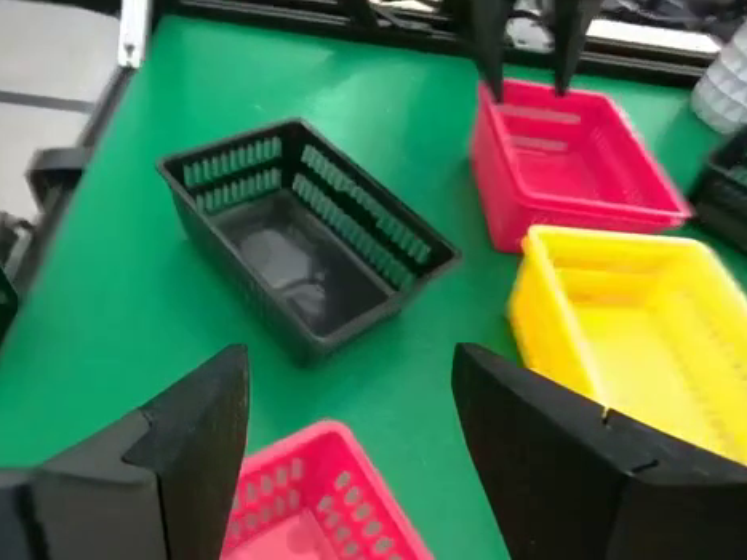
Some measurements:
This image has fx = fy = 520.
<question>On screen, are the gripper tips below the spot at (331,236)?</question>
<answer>Yes.</answer>
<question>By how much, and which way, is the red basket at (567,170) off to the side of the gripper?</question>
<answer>Right by 20.8 cm.</answer>
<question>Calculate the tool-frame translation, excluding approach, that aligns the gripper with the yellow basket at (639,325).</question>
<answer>Right by 20.1 cm; down by 8.8 cm.</answer>
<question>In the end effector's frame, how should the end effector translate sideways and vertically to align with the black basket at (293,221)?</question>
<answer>Left by 1.8 cm; down by 3.6 cm.</answer>
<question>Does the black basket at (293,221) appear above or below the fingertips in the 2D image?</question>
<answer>Above.</answer>
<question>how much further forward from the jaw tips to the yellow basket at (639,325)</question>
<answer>19.8 cm.</answer>
